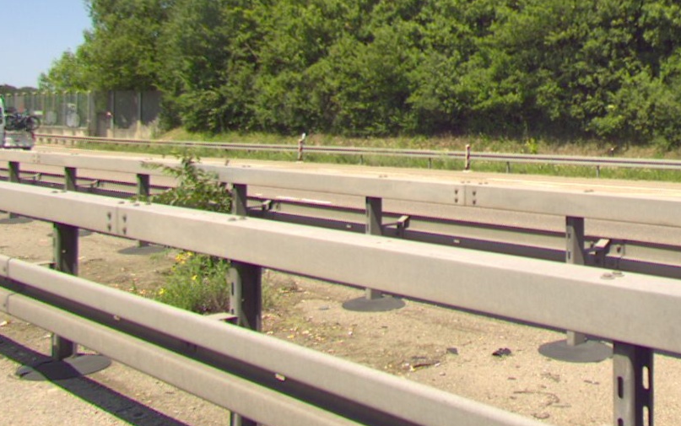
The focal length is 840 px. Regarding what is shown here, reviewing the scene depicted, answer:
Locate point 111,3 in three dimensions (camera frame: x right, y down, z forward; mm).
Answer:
(-15483, -14102, 60801)

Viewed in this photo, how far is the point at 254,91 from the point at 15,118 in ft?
46.2

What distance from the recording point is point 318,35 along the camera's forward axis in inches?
1856

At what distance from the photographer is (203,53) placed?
5180 centimetres

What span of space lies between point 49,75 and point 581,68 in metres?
53.4

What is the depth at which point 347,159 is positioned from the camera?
131ft

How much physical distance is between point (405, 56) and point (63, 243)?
3369 centimetres

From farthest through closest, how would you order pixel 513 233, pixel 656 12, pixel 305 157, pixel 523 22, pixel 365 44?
pixel 365 44, pixel 305 157, pixel 523 22, pixel 656 12, pixel 513 233

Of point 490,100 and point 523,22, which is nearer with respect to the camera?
point 523,22

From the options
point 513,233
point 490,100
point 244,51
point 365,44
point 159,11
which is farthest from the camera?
point 159,11

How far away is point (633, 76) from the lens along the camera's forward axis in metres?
34.4

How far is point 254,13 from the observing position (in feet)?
168

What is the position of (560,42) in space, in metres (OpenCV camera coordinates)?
(9.68, -7.27, 36.06)

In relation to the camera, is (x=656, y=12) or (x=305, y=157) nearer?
(x=656, y=12)

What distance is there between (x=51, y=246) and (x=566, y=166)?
23454 millimetres

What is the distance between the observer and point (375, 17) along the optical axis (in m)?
44.9

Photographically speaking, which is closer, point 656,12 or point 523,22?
point 656,12

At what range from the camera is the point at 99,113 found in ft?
213

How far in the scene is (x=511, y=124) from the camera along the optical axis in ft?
127

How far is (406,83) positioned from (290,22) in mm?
8806

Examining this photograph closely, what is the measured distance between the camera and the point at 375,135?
44023 mm

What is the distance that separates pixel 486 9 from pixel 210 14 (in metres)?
18.9

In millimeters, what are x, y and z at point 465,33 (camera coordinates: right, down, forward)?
(5900, -8336, 39677)
